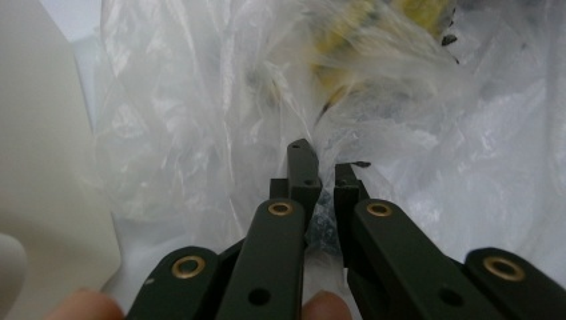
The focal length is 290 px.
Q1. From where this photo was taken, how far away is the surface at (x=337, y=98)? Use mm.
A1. ~110 mm.

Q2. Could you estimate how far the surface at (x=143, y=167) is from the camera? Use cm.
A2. ~12 cm.

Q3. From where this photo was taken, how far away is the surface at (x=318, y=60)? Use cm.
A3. ~11 cm.

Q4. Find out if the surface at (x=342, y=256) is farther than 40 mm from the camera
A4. Yes.

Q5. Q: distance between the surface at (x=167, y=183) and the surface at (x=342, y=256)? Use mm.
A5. ~75 mm.

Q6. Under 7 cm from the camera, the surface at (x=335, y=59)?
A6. No.

